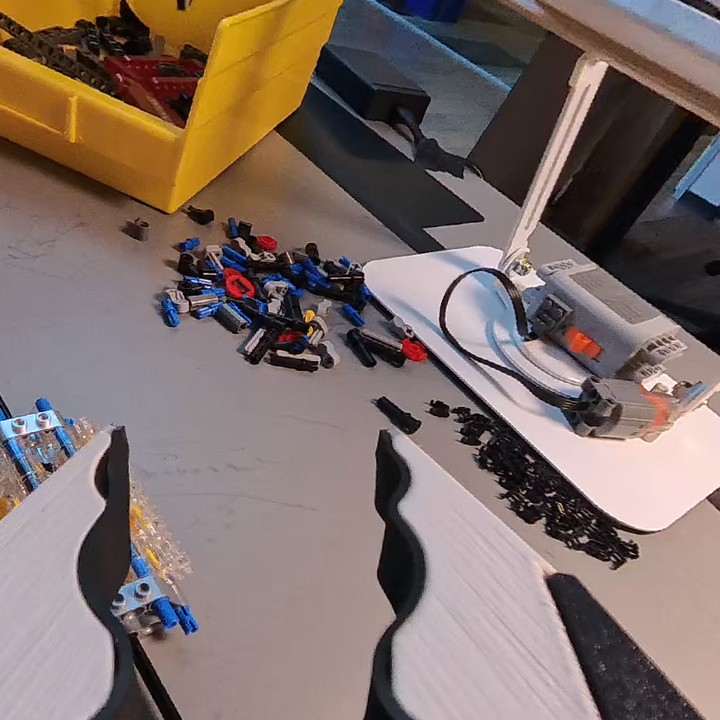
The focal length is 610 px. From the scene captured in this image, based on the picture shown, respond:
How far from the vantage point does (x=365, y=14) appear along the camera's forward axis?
4.539 m

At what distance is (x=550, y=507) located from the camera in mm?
295

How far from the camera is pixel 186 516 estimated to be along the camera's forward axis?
0.212m

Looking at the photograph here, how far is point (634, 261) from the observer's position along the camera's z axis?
9.042 feet

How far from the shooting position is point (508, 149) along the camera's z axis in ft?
7.808

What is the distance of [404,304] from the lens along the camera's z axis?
15.33 inches

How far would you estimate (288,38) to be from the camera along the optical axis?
445 millimetres

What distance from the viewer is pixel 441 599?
3.33 inches

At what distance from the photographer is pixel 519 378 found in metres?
0.349
